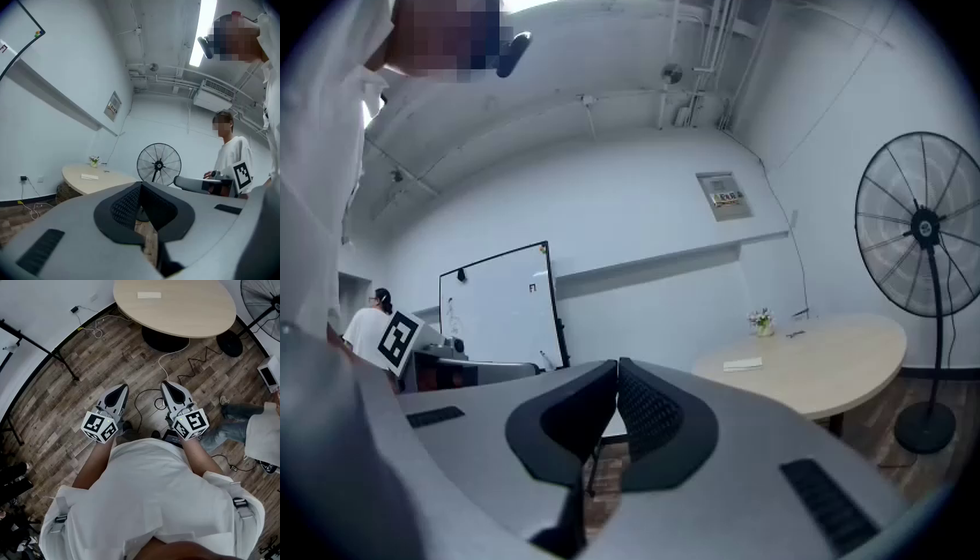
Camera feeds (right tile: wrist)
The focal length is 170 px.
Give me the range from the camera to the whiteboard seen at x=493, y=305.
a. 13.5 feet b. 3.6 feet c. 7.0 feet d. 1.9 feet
b
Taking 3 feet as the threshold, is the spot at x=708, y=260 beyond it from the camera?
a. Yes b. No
a
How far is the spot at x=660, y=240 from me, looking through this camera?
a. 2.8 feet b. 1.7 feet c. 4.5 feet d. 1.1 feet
c
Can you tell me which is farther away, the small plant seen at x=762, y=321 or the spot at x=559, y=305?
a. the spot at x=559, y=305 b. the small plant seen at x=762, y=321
a
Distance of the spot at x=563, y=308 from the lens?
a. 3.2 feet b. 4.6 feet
b
